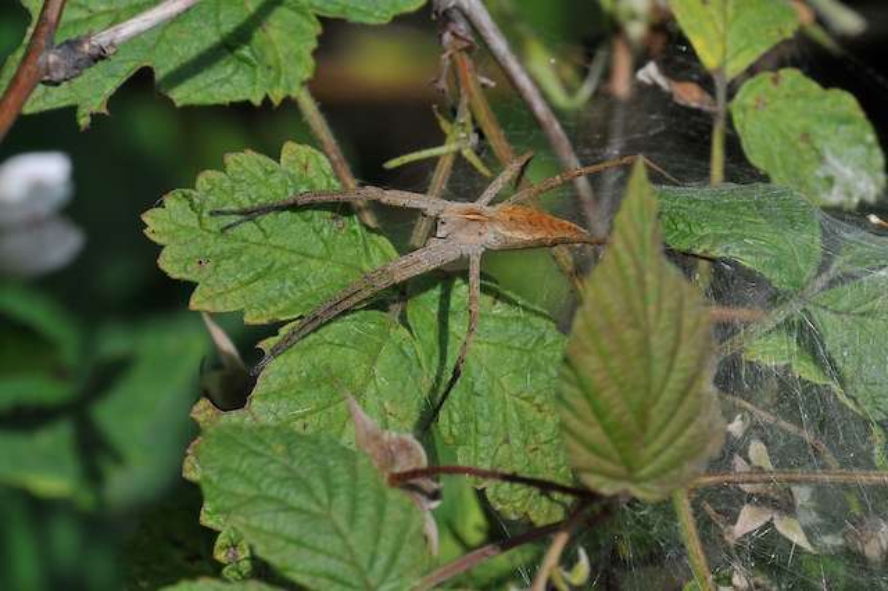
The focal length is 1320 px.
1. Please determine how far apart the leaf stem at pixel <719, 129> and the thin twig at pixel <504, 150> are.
about 1.2 inches
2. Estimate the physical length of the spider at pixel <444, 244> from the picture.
about 1.6 inches
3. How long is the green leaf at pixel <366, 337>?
about 1.6 inches
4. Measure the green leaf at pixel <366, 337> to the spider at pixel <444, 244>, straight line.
about 0.5 inches
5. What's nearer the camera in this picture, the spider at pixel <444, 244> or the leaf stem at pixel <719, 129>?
the spider
